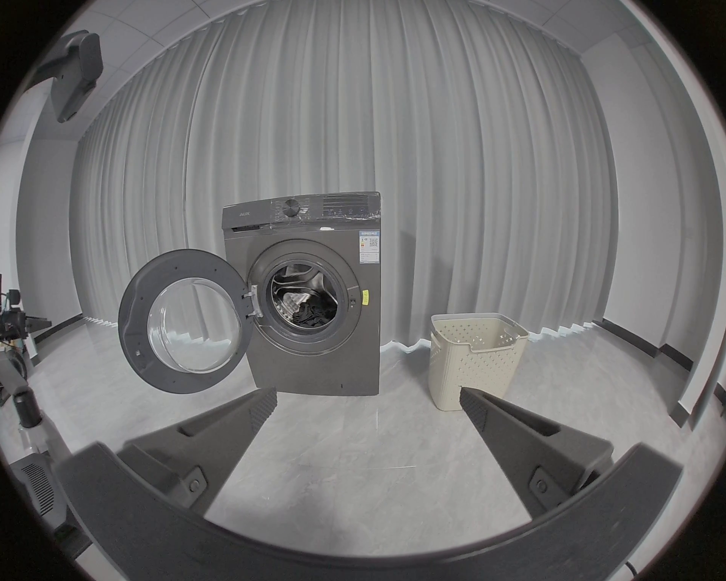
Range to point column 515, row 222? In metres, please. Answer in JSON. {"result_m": 0.972}
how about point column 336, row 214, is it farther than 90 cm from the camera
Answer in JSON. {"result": false}
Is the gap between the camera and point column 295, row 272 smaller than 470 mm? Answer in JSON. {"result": false}
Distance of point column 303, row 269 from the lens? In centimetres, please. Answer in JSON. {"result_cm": 94.7}
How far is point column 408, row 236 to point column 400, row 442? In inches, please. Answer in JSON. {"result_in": 38.4}
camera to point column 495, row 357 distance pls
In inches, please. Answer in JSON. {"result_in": 24.9}
